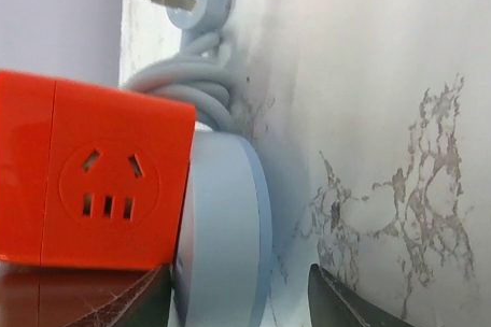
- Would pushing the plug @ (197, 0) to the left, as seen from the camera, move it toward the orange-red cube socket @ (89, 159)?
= yes
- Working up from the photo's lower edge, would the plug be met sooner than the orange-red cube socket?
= no
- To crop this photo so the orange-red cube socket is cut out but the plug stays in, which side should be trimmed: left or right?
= left
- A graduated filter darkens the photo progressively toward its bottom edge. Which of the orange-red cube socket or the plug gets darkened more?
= the orange-red cube socket
